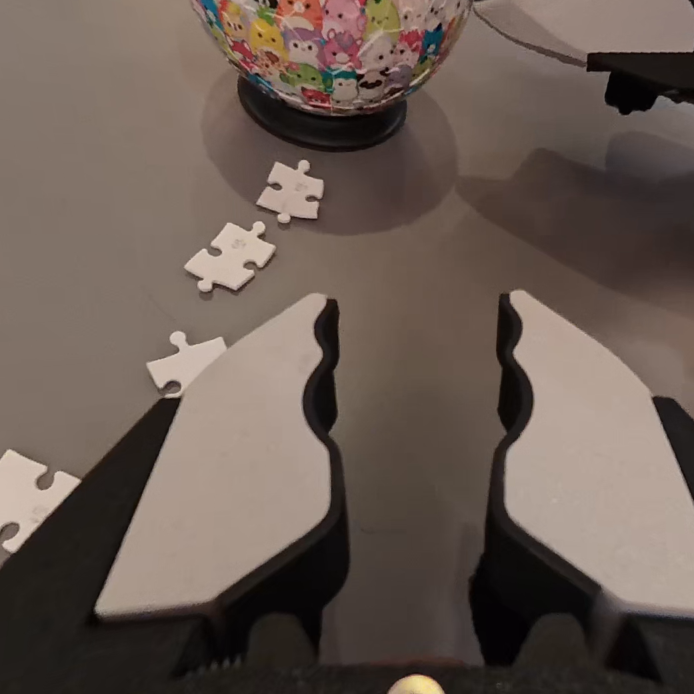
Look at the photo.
<question>Hey, which is nearer the camera, point <516, 218> or point <451, 463>?</question>
<answer>point <451, 463></answer>
<question>Find the depth of point <64, 453>. Measure in cm.</question>
<answer>19.7 centimeters</answer>
<question>farther from camera: point <619, 581> than point <235, 36>? (yes/no)</question>
<answer>no</answer>
<question>Depth to point <593, 45>, please. Measure in cm.</question>
<answer>20.5 centimeters</answer>
